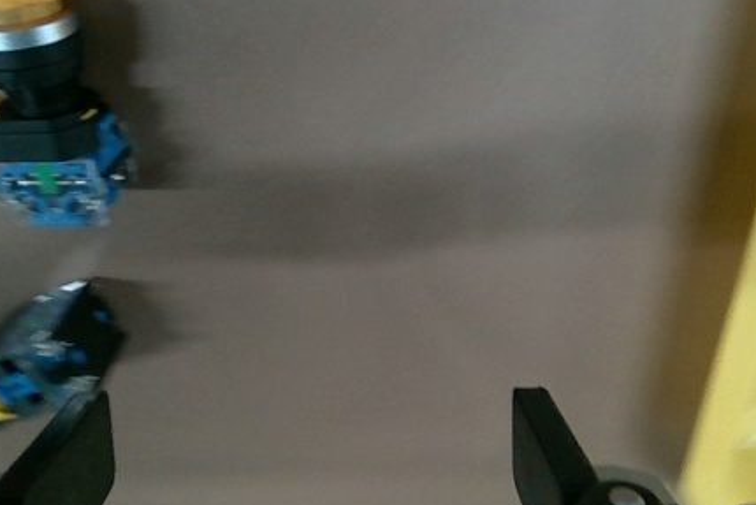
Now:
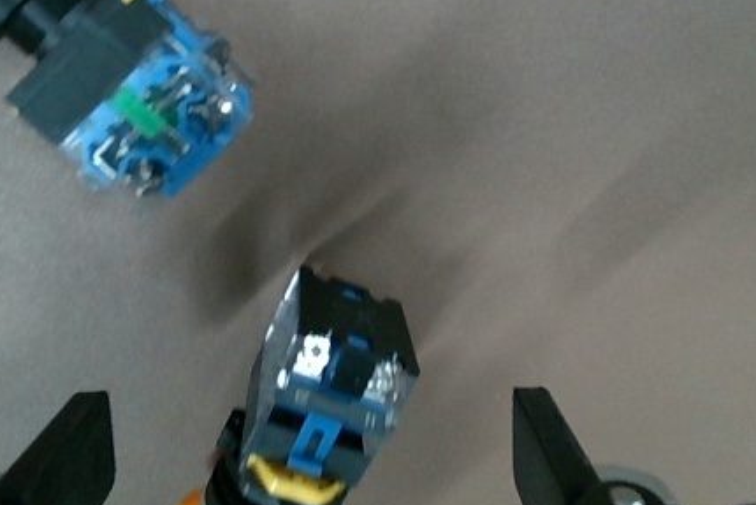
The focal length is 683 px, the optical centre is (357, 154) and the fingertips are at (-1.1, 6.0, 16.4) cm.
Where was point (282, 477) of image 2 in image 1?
out of view
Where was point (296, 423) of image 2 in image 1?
[13, 371]
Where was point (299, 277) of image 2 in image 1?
[83, 286]
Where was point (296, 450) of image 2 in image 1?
[0, 384]
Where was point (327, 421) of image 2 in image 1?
[31, 383]
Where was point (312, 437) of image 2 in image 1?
[15, 383]
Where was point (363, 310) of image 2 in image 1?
[100, 332]
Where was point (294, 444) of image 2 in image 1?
[2, 380]
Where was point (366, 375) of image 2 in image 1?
[69, 377]
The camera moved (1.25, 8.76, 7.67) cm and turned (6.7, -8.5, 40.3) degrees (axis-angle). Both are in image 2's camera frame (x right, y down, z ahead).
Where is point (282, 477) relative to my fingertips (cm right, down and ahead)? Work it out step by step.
Match in image 1: out of view, so can't triangulate
Depth by eye ≈ 15.2 cm
Right of the camera = (x − centre x) × depth / focal length = (282 − 357) × 15.2 / 683 = -1.7 cm
Down from the camera = (y − centre y) × depth / focal length = (477 − 154) × 15.2 / 683 = 7.2 cm
From the fingertips = (right, down, depth) − fingertips = (-1.7, 7.2, 15.2) − (-1.1, 6.0, 16.4) = (-0.6, 1.2, -1.2) cm
Is that point where the fingertips would close? maybe
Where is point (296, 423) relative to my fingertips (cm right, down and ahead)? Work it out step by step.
Match in image 1: (13, 371)
Lens distortion: small
With the camera's turn undone = (13, 371) rotated by (-6.7, 8.5, -40.3) degrees = (355, 589)
Disparity in y = 589 − 423 = 166 px
Pixels from centre = 589 − 154 = 435 px
Depth = (focal length × move down − pixels from centre × move ahead) / disparity = (683 × 8.76 − 435 × 7.67) / 166 = (5983.08 − 3336.45) / 166 = 2646.63 / 166 = 15.9 cm
Right of the camera = (x − centre x) × depth / focal length = (296 − 357) × 15.9 / 683 = -1.4 cm
Down from the camera = (y − centre y) × depth / focal length = (423 − 154) × 15.9 / 683 = 6.3 cm
From the fingertips = (right, down, depth) − fingertips = (-1.4, 6.3, 15.9) − (-1.1, 6.0, 16.4) = (-0.3, 0.3, -0.5) cm
Is that point where the fingertips would close? yes
